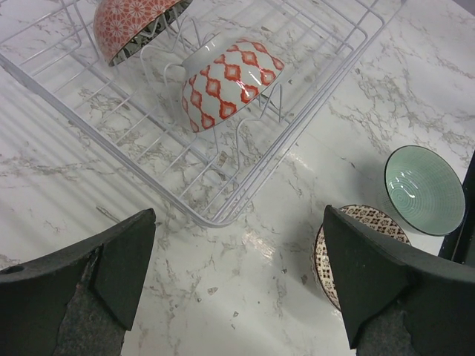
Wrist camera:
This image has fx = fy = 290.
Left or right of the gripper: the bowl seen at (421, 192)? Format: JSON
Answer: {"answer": "right"}
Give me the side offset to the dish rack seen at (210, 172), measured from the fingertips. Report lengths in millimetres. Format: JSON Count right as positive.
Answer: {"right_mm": -35}
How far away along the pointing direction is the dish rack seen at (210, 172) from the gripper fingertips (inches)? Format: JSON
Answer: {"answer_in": 5.7}
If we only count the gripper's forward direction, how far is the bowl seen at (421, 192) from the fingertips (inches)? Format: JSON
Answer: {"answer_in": 5.7}
